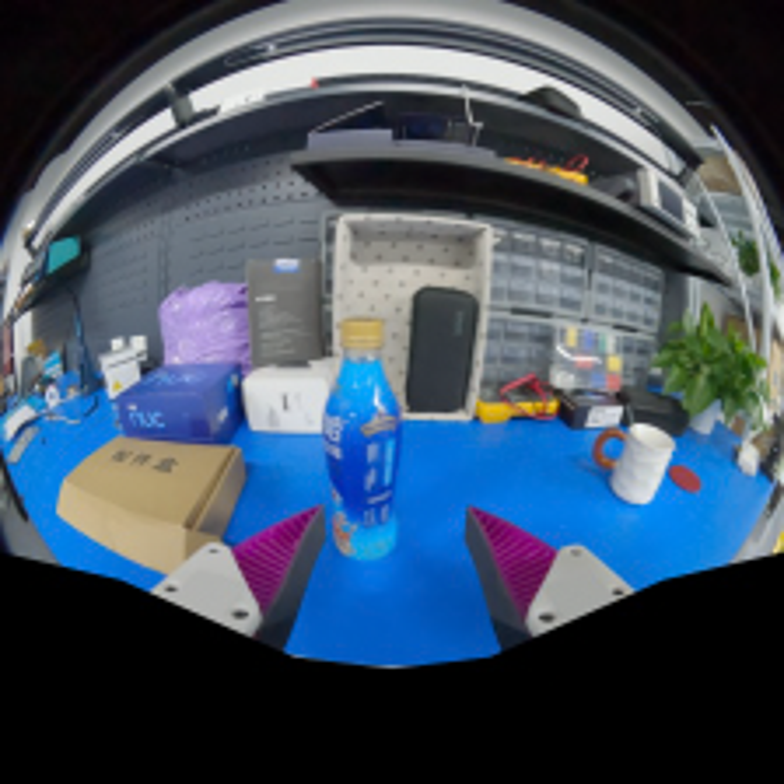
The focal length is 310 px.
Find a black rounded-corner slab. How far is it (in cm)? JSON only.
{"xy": [442, 351], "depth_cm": 50.2}
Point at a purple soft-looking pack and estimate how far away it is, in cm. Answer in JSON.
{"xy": [208, 327], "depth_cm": 51.1}
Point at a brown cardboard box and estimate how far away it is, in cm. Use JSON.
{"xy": [148, 498], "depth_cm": 20.6}
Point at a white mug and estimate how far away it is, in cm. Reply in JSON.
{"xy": [642, 460], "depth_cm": 28.3}
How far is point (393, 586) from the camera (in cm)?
23.1
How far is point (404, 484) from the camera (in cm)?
37.6
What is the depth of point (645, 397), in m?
0.51
